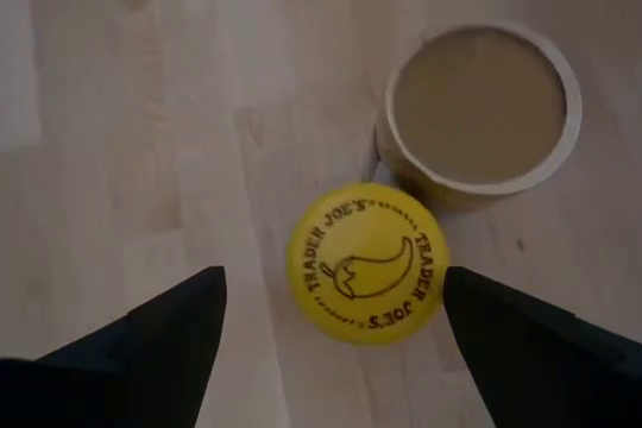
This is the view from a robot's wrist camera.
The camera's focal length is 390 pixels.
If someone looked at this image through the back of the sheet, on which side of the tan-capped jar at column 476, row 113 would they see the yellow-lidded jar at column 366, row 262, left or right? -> right
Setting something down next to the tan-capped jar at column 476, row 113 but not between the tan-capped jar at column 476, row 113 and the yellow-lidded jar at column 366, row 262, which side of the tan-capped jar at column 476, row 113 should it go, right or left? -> right
